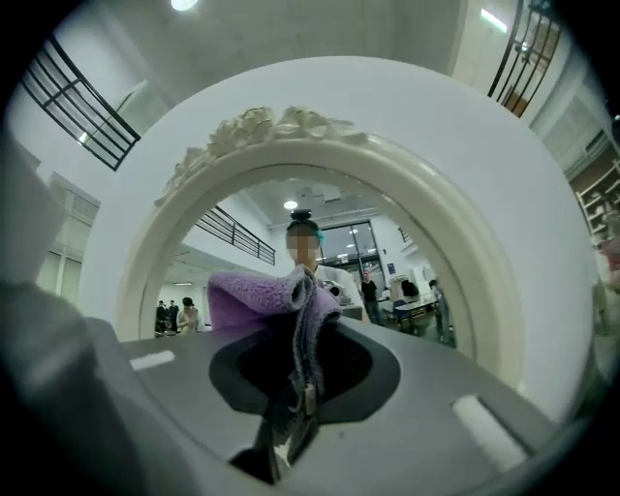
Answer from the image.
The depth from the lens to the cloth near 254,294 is 3.4 inches.
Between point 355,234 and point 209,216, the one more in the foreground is point 209,216.
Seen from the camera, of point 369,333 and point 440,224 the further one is point 440,224.
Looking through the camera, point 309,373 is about 3.2 inches away.
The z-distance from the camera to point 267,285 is 3.4 inches.
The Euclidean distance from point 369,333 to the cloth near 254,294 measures 2.9 inches.
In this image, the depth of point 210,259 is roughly 128.3 inches.
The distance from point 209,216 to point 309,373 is 153.6 inches.
